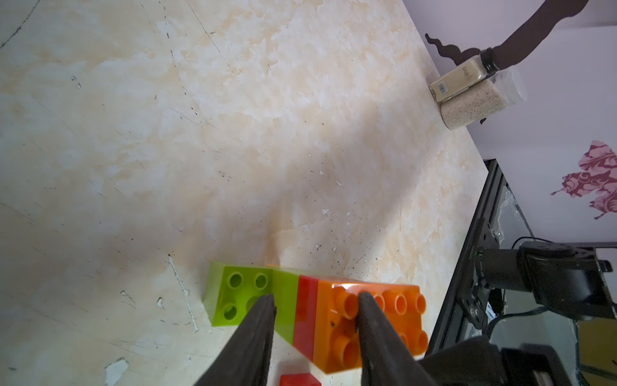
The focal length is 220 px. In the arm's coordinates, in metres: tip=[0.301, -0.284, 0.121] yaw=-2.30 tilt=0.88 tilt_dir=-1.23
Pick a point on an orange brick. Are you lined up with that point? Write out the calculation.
Orange brick: pixel (401, 302)
Where the gripper would land if lowered straight down: (311, 306)
Gap right in the image ≈ 0.045 m
Gap up in the image ≈ 0.000 m
Image right, in the arm's axes = (cos(yaw), sin(yaw)) = (cos(-2.30), sin(-2.30)) = (-0.666, -0.746)
Image up, in the arm's axes = (-sin(yaw), cos(yaw)) = (0.746, -0.666)
Move = gap right × image right + gap up × image up = 0.045 × (-0.666, -0.746) + 0.000 × (0.746, -0.666) = (-0.030, -0.034) m
New position = tip + move = (0.301, -0.284) + (-0.030, -0.034) = (0.271, -0.318) m
Distance to move = √((-0.030)² + (-0.034)²) = 0.045 m
Lined up (within 0.02 m)? 0.045 ≥ 0.02, so no
